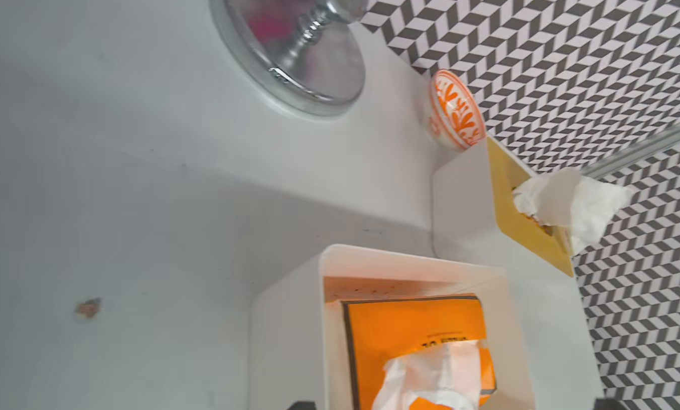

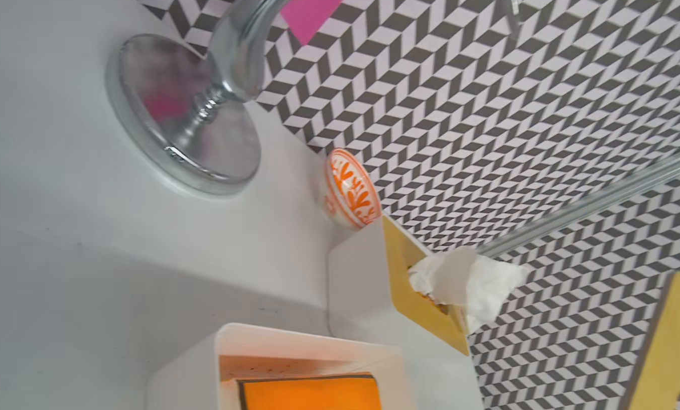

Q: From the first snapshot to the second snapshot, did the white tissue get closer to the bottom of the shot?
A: Yes.
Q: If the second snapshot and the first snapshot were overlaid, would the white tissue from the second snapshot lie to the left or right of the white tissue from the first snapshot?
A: Left.
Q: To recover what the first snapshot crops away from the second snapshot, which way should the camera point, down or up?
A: Up.
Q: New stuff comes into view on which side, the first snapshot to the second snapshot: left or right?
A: Right.
